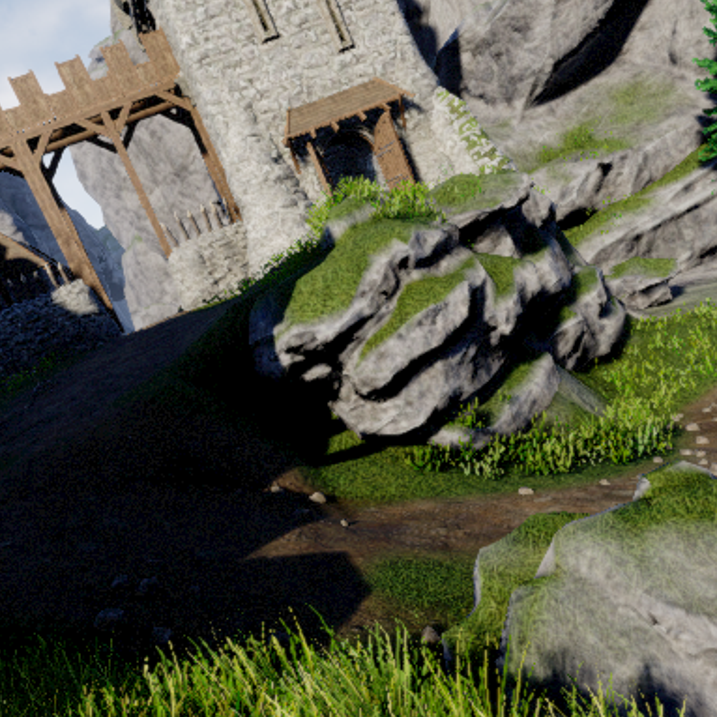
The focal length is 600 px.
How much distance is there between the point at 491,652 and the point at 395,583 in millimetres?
2409

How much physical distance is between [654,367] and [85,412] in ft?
55.9

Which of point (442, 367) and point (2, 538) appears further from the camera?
point (442, 367)

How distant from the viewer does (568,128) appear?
32577 mm

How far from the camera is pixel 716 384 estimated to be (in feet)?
57.3

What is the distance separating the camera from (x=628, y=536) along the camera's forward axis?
5788mm

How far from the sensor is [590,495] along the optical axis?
11.1m

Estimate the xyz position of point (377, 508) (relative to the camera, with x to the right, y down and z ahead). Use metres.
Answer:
(0.35, 2.92, 11.65)

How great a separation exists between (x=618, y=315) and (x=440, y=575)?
1558 centimetres

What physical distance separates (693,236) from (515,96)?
1235 centimetres

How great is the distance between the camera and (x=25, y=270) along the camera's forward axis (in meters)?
35.4

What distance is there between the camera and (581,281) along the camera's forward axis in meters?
21.0

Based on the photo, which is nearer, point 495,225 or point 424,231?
point 424,231

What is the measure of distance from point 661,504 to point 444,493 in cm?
643

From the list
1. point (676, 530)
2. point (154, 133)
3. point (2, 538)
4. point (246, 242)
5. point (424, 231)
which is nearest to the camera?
point (676, 530)

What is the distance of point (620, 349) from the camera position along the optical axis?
2199 cm

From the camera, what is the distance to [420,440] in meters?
14.5

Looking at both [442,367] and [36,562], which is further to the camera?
[442,367]

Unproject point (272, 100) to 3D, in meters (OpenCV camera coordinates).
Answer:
(-3.77, -11.19, 25.89)

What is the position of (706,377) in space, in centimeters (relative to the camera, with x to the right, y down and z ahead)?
(999, 55, 1770)

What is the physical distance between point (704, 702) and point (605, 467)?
26.5 ft

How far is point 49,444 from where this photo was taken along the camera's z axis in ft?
40.3

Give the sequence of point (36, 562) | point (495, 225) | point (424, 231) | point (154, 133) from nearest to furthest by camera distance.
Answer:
point (36, 562), point (424, 231), point (495, 225), point (154, 133)
